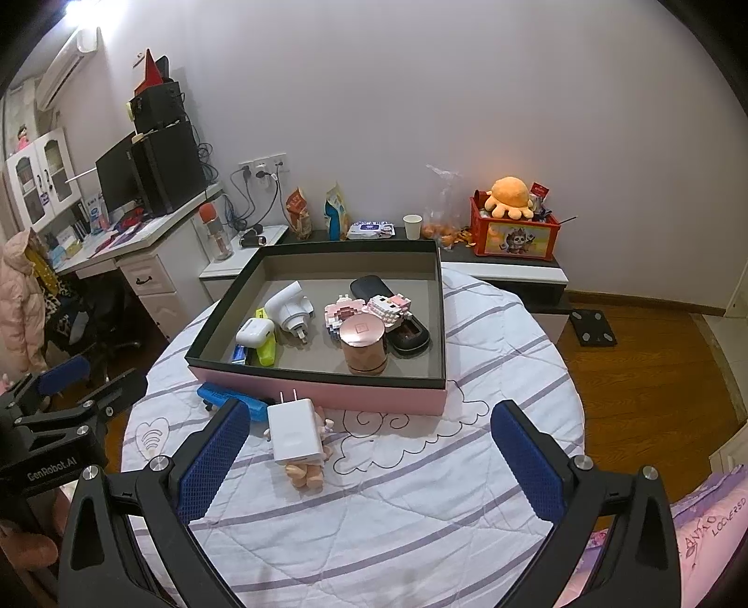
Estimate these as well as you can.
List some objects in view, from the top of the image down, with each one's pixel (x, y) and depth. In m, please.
- black computer tower: [166, 166], 0.832 m
- orange octopus plush: [510, 196], 0.868 m
- white paper cup: [413, 223], 1.082 m
- red plastic basket: [506, 237], 0.936 m
- white power adapter: [290, 308], 0.339 m
- pink block toy: [392, 310], 0.311 m
- rose gold jar: [362, 334], 0.281 m
- pink storage box: [317, 370], 0.319 m
- blue plastic tool: [213, 394], 0.279 m
- white power adapter: [294, 433], 0.214 m

